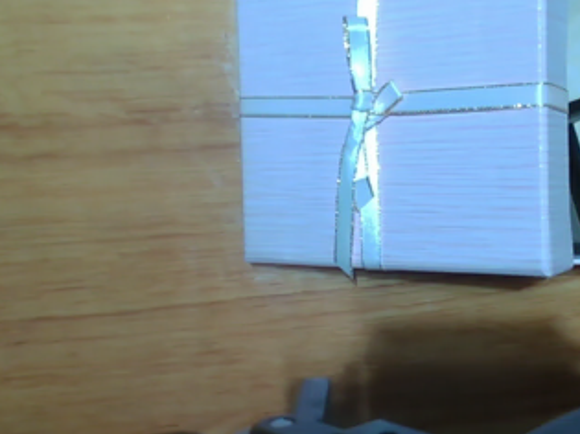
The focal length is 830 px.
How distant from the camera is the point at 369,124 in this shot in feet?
1.163

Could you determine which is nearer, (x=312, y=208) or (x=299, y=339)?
(x=312, y=208)

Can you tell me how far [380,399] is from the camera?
17.01 inches

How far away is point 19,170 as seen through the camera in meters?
0.441

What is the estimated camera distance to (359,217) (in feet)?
1.190

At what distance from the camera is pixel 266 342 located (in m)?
0.436

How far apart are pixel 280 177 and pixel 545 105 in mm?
129

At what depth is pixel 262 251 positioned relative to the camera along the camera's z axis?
0.400m

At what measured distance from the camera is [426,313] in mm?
427

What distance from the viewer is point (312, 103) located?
0.375 meters

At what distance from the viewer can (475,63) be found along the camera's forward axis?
32.9 cm

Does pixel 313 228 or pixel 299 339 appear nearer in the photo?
pixel 313 228

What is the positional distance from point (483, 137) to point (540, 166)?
2.6 cm

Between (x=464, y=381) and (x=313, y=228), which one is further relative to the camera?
(x=464, y=381)

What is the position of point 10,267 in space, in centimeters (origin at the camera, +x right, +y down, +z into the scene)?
(-14.3, 2.6, 44.5)

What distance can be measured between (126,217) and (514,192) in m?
0.207

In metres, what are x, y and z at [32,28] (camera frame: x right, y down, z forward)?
(-0.131, -0.096, 0.435)

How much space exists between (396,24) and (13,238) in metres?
0.229

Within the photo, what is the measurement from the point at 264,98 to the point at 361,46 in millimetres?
62

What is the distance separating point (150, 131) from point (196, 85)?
1.32 inches

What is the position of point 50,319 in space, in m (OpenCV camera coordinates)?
(-0.122, 0.052, 0.445)
